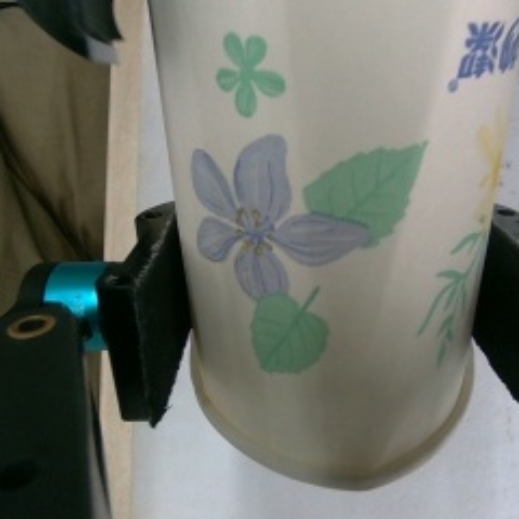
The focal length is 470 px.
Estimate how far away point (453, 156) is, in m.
0.067
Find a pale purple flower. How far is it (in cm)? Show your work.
Pixel: (314, 236)
Opposite edges: (197, 150), (306, 264)
Span in pixels = sqrt((306 - 197)**2 + (264 - 150)**2) = 158 px
Physical span ~ 2.4 cm
Distance = focal length * physical span / span in pixels = 470 * 2.4 / 158 = 7.1 cm
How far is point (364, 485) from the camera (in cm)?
9.3
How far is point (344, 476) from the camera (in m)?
0.092
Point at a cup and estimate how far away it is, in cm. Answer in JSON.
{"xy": [336, 98], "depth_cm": 6.1}
